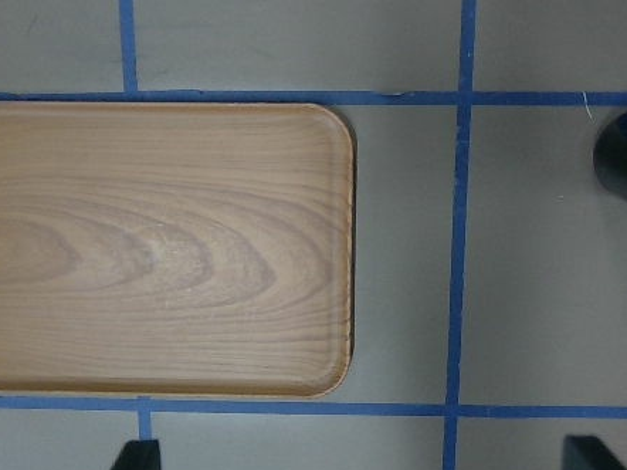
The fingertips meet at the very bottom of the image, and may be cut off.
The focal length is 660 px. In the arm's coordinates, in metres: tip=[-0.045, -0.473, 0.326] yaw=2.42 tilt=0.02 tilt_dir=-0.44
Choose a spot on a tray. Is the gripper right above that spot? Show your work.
Tray: pixel (155, 247)
Spot straight below the gripper: (336, 241)
Gap right in the image ≈ -0.138 m
Gap up in the image ≈ -0.003 m
Image right, in the arm's axes = (cos(yaw), sin(yaw)) = (cos(2.42), sin(2.42)) = (-0.751, 0.661)
Image up, in the arm's axes = (-sin(yaw), cos(yaw)) = (-0.661, -0.751)
Move = gap right × image right + gap up × image up = -0.138 × (-0.751, 0.661) + (-0.003) × (-0.661, -0.751) = (0.106, -0.089) m
Goal = tip + move = (-0.045, -0.473) + (0.106, -0.089) = (0.061, -0.562) m
Distance to move = √(0.106² + (-0.089)²) = 0.138 m
Lined up (within 0.02 m)? 0.138 ≥ 0.02, so no
